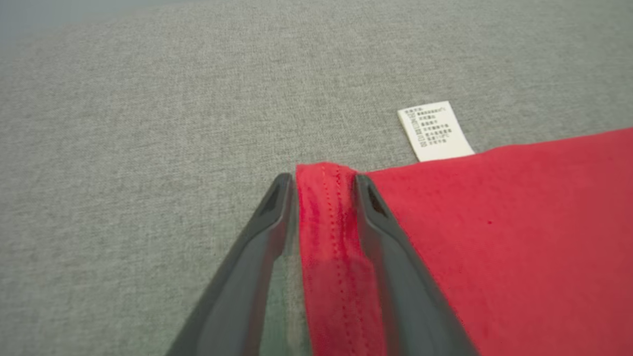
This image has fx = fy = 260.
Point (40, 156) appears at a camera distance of 116 millimetres.
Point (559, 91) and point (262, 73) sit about 159 millimetres from each other.
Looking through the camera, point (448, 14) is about 159 millimetres away.
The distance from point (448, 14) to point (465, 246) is 151 millimetres.
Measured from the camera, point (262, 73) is 134 millimetres away.
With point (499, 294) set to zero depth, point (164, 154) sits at 25 millimetres.
